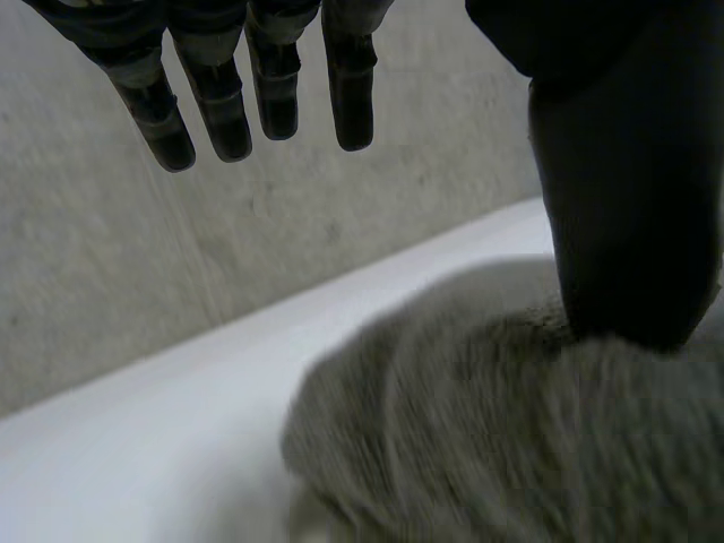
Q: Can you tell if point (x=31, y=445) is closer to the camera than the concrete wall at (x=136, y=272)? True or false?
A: True.
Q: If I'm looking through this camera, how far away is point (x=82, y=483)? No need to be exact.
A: 12 in.
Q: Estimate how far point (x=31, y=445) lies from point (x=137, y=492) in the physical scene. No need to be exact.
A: 8 in.
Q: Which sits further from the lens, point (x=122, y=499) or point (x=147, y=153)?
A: Point (x=147, y=153).
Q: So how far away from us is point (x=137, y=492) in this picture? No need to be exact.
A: 11 in.
